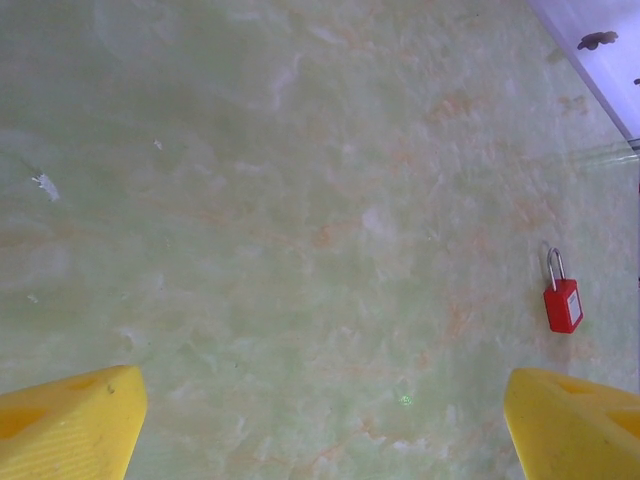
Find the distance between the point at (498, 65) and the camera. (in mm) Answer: About 377 mm.
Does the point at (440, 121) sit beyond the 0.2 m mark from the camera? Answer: Yes.
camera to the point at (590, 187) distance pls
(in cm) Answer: About 52.0 cm.
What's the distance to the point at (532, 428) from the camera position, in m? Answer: About 0.083 m.
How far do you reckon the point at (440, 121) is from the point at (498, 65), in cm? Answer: About 12.8 cm.
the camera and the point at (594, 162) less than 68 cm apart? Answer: Yes.
